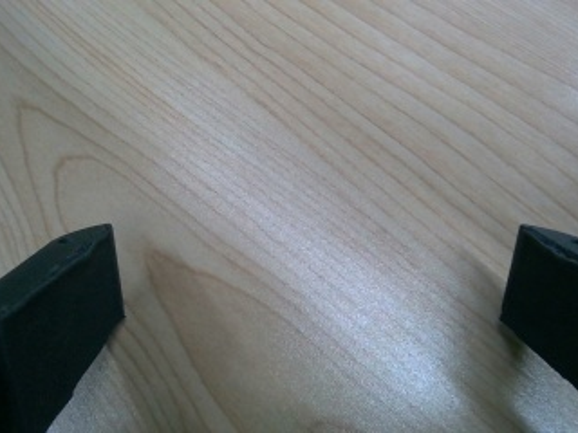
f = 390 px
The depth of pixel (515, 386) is 3.6 inches.
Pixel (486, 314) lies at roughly 3.8 inches from the camera.
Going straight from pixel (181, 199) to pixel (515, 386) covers 3.7 inches.
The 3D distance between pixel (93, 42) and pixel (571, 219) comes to 6.4 inches.
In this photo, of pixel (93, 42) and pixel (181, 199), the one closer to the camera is pixel (181, 199).
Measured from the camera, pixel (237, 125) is 4.8 inches away.
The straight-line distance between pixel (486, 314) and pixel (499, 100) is 2.8 inches.
